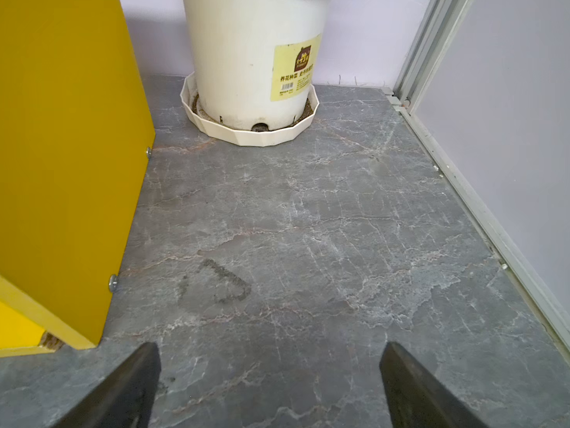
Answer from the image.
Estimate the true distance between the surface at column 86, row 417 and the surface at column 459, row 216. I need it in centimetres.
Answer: My estimate is 29.3 cm.
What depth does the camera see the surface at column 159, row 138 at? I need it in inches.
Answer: About 10.7 in from the camera.
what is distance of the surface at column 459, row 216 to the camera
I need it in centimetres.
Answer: 25.9 cm.
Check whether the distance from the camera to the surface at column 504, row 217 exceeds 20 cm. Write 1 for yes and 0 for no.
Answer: 1
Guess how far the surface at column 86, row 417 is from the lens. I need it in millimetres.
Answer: That's 62 mm.
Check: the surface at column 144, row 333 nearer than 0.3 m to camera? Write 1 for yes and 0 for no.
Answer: 1
